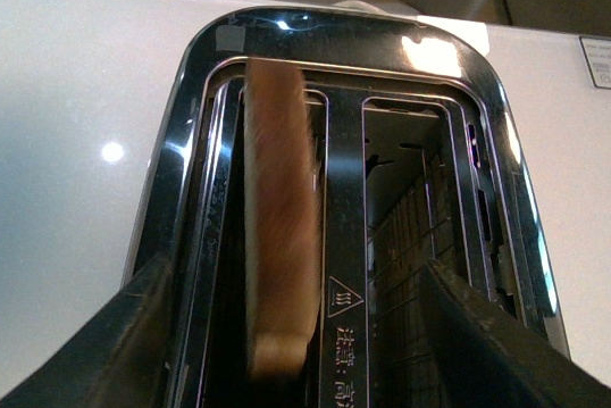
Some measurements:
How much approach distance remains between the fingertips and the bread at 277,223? 19 mm
